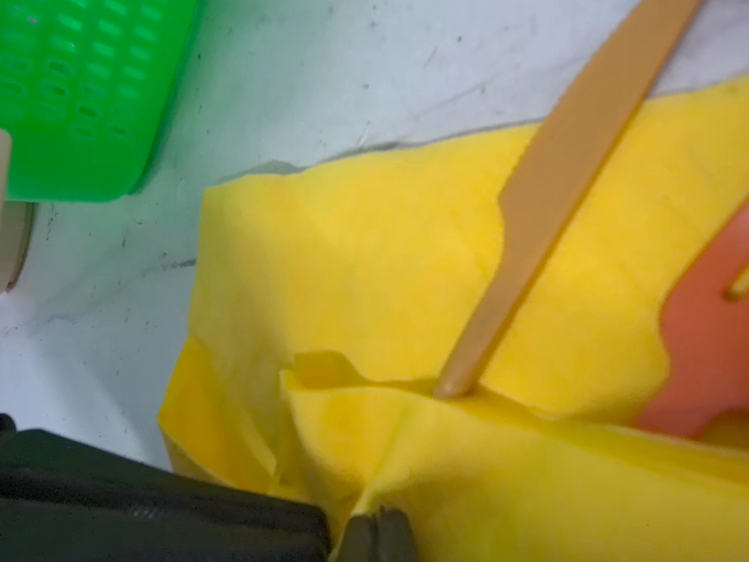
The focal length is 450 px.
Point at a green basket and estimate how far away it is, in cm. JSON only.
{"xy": [9, 3], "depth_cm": 14.5}
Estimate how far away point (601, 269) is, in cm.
7.8
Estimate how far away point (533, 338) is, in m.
0.08
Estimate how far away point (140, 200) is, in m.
0.21
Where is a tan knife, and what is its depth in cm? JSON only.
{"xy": [558, 166], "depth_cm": 8.4}
